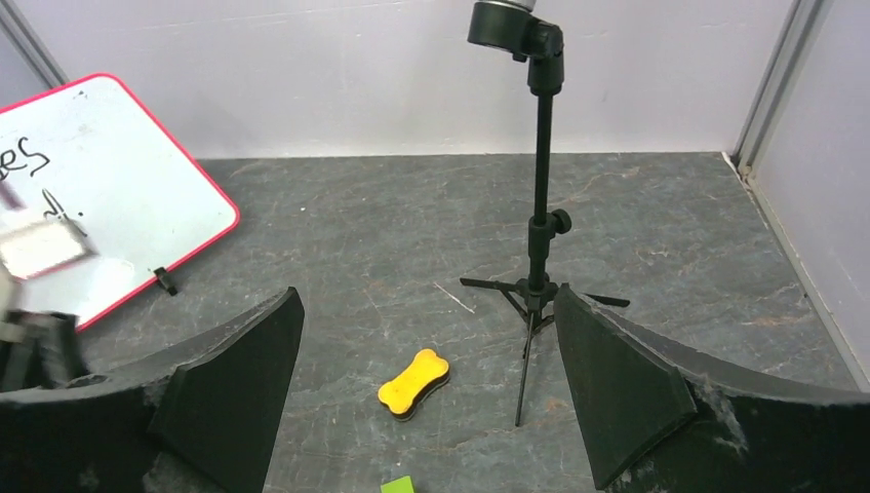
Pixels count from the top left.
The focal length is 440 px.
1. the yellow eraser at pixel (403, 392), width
About 3 cm.
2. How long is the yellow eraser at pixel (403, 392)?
Estimated 7 cm.
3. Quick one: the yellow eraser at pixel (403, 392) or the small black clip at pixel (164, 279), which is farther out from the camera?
Farther: the small black clip
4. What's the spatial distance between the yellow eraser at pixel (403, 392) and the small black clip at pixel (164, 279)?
It comes to 38 cm.
